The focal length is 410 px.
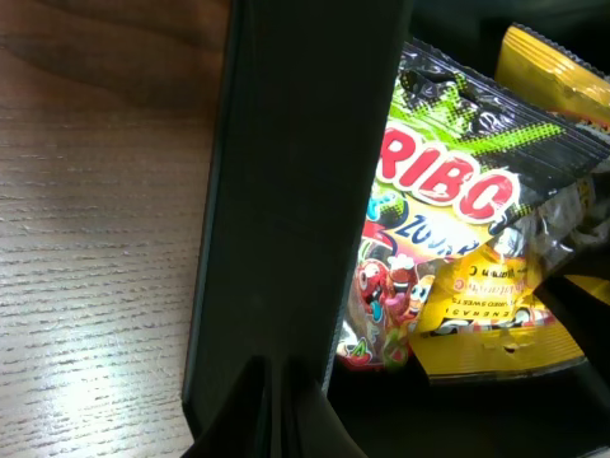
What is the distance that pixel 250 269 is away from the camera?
118 mm

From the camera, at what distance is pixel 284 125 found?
0.106 metres

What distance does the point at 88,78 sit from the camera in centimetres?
11.9

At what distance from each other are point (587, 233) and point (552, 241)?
1.3cm

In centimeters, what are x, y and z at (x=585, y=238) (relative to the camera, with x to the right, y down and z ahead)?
(12.1, 0.4, 18.7)

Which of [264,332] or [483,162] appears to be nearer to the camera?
[264,332]

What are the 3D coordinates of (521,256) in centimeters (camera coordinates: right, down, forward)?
(9.7, 1.2, 19.3)

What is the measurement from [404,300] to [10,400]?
15.7cm

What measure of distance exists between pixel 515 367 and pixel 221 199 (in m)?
0.159

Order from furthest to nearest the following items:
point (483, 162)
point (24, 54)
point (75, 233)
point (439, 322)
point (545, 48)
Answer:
point (439, 322) > point (545, 48) > point (483, 162) > point (75, 233) > point (24, 54)

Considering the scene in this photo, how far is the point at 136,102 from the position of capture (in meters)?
0.128

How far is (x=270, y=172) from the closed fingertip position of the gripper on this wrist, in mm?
52

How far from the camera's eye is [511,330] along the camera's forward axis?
0.682 feet

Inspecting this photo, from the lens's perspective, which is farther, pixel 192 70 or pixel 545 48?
pixel 545 48

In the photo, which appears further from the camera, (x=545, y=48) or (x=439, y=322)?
(x=439, y=322)

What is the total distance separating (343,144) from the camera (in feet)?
0.285

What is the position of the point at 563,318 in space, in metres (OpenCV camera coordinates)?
(0.118, 0.041, 0.197)

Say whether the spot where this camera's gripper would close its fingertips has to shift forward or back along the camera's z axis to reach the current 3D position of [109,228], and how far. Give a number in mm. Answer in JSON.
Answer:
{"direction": "forward", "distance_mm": 40}

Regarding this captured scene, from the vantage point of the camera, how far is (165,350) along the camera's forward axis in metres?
0.159

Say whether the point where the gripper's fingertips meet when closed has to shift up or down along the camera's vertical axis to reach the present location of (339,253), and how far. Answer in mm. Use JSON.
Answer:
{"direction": "up", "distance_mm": 29}

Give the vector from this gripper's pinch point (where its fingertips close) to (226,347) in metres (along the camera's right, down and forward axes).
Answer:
(-0.017, 0.005, 0.037)

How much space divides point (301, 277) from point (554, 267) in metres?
0.154

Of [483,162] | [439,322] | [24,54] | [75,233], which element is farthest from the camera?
[439,322]

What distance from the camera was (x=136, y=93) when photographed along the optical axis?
127 millimetres

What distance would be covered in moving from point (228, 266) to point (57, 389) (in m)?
0.079

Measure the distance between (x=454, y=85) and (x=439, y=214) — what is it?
0.162 ft

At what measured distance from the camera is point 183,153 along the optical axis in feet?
0.460
